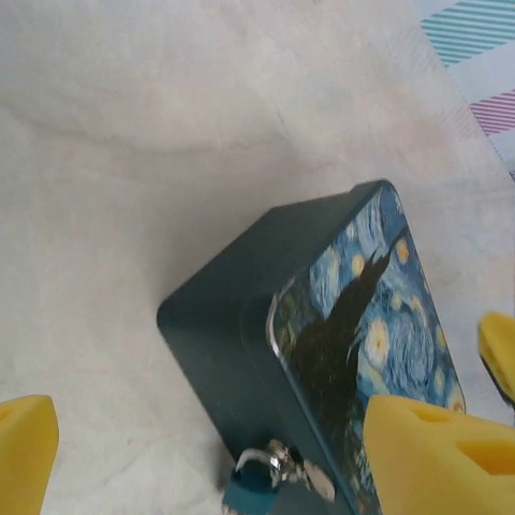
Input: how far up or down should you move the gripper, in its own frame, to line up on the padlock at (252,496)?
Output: down: 12.2 cm
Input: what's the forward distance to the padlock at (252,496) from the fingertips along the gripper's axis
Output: 6.5 cm
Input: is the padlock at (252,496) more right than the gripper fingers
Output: yes
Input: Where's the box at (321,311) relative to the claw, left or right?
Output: right
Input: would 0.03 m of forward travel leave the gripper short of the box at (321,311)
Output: yes
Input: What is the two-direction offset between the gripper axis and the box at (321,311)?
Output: right: 4.6 cm, down: 2.2 cm
